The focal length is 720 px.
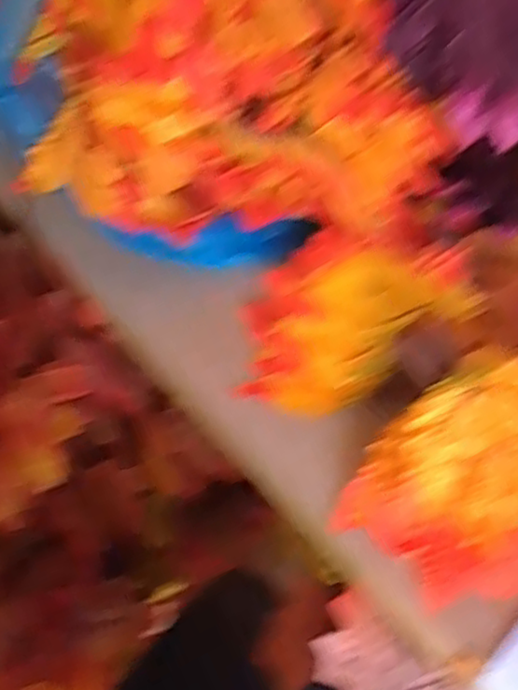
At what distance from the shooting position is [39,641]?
25.01 inches

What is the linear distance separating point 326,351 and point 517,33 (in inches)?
7.91

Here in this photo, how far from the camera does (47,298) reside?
53.3cm

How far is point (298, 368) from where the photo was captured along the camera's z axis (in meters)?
0.39

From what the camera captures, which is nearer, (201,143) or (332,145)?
(332,145)

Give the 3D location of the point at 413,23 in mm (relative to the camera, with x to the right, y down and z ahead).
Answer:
(85, -175, 395)

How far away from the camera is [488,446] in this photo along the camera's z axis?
298mm

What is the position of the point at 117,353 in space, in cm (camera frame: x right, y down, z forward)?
(-10.2, 0.7, 53.3)

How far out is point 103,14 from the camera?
40.4cm

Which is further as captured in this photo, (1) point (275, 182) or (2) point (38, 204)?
(2) point (38, 204)

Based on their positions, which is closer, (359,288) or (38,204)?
(359,288)

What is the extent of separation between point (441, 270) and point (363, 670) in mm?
214

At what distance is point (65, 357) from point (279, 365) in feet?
0.68

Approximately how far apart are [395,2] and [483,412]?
0.24 metres

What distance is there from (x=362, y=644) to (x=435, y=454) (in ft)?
0.36

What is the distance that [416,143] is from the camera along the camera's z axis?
42.0cm

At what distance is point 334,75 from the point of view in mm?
407

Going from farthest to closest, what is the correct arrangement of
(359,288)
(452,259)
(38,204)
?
(38,204)
(452,259)
(359,288)

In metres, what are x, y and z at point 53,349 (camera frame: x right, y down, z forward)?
(-0.150, 0.004, 0.545)

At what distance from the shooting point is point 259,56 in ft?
1.48

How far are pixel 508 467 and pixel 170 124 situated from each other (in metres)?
0.27

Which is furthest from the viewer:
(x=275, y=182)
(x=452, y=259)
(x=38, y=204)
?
(x=38, y=204)

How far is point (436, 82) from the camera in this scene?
398mm
